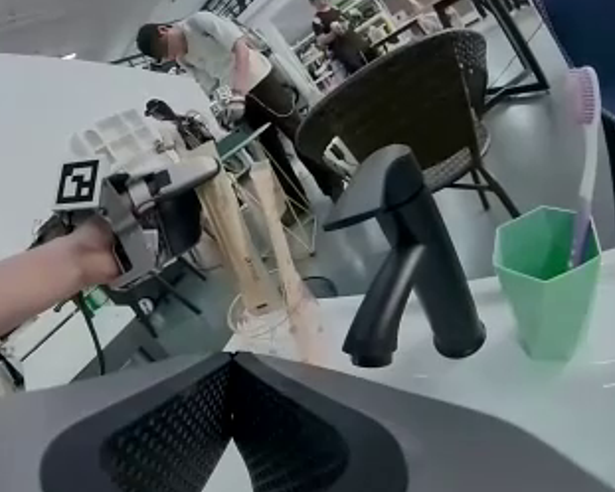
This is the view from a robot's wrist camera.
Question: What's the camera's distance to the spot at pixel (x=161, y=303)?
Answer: 2073 mm from the camera.

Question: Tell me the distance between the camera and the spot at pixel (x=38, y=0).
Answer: Close to 2800 mm.

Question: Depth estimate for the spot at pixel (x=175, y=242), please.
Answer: 338 mm.

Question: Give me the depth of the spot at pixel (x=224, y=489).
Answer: 236 mm.

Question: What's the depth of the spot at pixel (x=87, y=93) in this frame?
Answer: Maybe 2803 mm.

